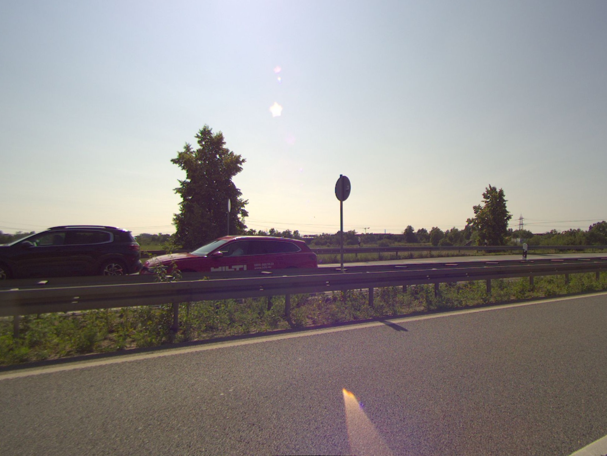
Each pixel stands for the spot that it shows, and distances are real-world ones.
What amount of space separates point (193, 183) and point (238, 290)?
50.9 ft

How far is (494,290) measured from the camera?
961 cm

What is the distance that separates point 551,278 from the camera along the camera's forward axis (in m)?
11.6

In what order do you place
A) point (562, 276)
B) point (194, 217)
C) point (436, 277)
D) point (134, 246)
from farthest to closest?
point (194, 217) > point (562, 276) > point (436, 277) > point (134, 246)

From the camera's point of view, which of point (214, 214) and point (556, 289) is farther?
point (214, 214)

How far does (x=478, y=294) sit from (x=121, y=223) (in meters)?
11.1

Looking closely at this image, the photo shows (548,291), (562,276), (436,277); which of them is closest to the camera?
(436,277)

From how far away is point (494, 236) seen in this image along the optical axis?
3738cm

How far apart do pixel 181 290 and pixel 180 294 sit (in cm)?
10

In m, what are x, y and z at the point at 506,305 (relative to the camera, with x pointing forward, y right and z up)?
(7.67, 4.23, -1.55)

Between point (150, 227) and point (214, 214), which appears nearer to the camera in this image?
point (150, 227)

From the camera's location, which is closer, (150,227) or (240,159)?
(150,227)

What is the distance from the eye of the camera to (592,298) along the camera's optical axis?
8572 mm

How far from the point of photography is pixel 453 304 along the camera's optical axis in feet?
24.8

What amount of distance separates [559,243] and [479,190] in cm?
984

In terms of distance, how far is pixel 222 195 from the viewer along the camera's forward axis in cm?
2136

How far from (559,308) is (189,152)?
18.1 m

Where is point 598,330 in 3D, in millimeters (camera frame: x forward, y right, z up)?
(5744, 4659, -1557)

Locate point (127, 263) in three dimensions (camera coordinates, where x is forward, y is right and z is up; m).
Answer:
(11.36, -5.29, -1.02)

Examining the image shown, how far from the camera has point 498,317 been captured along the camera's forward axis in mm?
6506

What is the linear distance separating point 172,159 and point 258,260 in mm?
12901

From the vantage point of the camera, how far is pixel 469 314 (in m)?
6.68

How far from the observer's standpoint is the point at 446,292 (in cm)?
918
